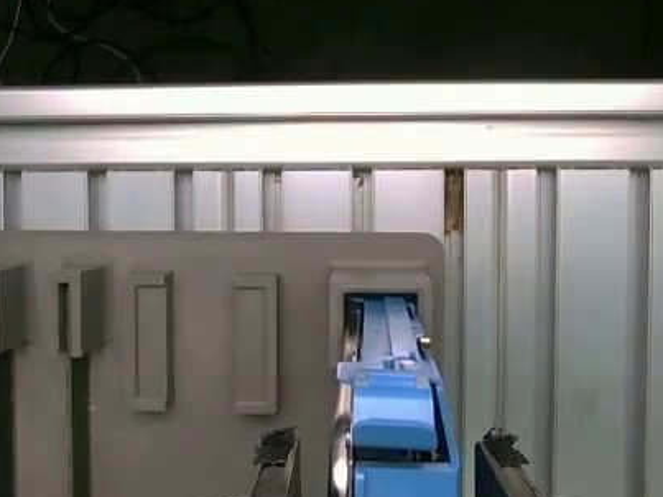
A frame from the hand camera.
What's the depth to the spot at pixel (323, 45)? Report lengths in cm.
108.7 centimetres.
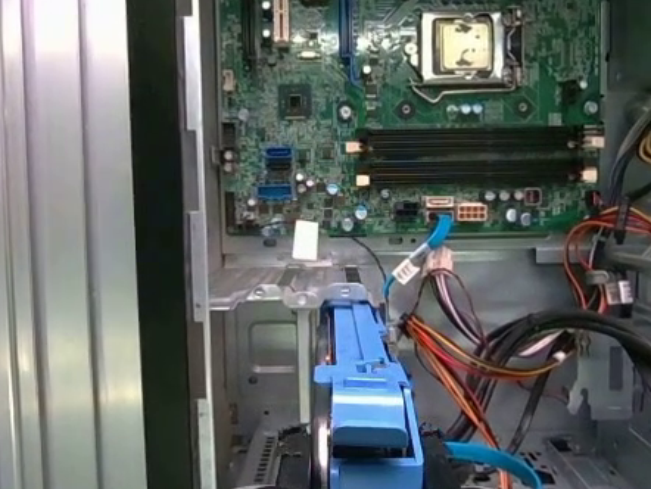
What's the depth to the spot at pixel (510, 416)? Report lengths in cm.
40.3 centimetres.
